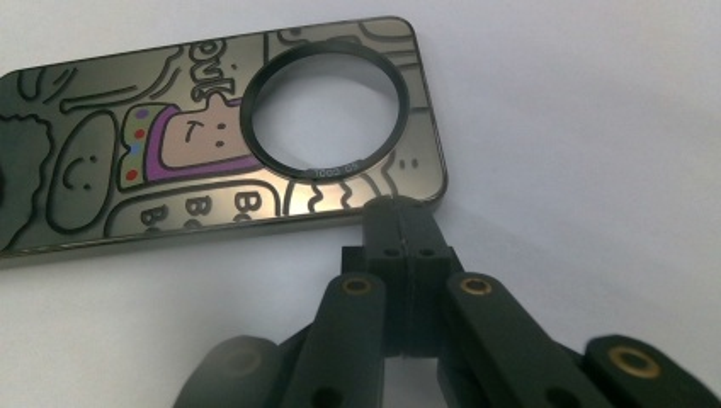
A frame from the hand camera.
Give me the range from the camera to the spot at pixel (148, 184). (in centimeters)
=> Maybe 11.2 cm.
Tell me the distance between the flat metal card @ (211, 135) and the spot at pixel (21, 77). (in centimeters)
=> About 9.6 cm apart.
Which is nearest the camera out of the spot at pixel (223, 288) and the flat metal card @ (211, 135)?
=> The spot at pixel (223, 288), by the look of it.
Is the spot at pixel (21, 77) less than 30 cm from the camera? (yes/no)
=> Yes
